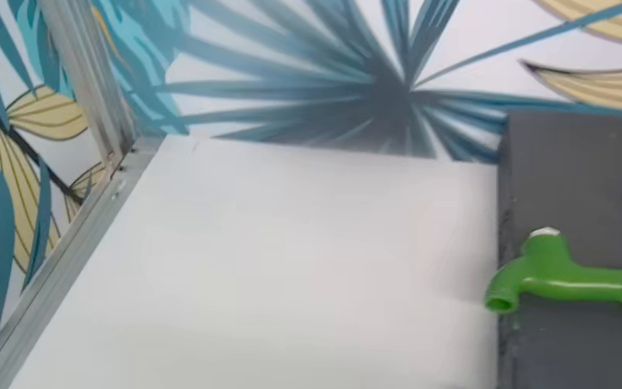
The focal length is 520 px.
> How far apart, point to point, are the green pipe fitting near (579, 284) and the surface at (521, 191), in metres? Format: JSON
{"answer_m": 0.101}
> Q: distance between the surface at (224, 139) and the surface at (341, 38), in metres? Format: JSON
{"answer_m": 0.153}
> Would the green pipe fitting near (579, 284) be more than 0.7 m from the camera in this shot? Format: JSON
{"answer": false}
> Depth-wise, which is further back, the surface at (224, 139) or the surface at (179, 247)? Format: JSON
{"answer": "surface at (224, 139)"}
> What's the depth of the surface at (521, 191) in this frame, in metres? Format: JSON
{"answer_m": 0.406}
> Distance of the surface at (29, 240) from the lens, in metres? Format: JSON
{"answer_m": 0.483}
> Give the depth of the surface at (173, 379) relative to the camera. Answer in metres. Format: JSON
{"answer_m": 0.352}
